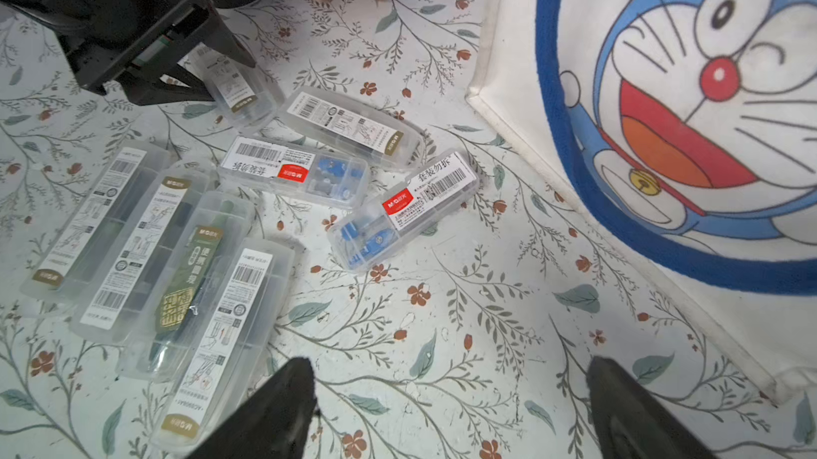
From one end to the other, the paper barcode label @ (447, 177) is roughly 3in.
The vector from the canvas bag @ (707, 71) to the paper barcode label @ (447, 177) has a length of 7in.
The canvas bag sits 6in from the camera.
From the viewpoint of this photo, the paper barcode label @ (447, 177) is 11in away.
